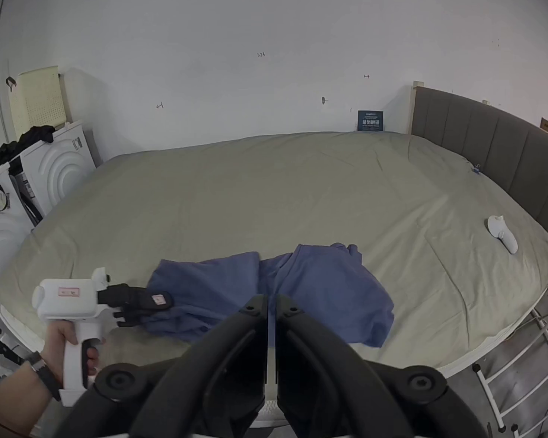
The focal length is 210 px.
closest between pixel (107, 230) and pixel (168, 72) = pixel (107, 230)
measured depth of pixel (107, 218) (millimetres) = 562
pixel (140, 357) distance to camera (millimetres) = 251
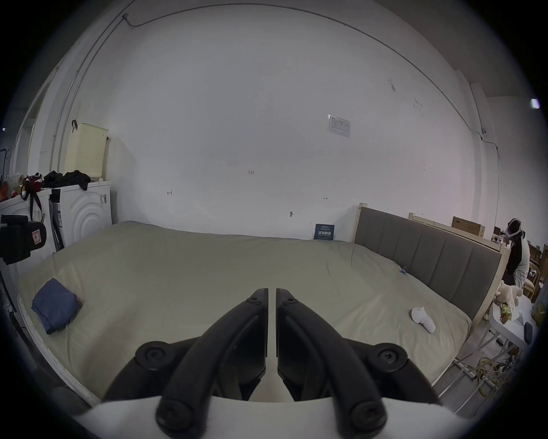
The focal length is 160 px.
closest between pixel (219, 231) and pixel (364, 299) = pixel (364, 299)
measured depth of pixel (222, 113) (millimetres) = 1023
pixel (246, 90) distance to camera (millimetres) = 1000
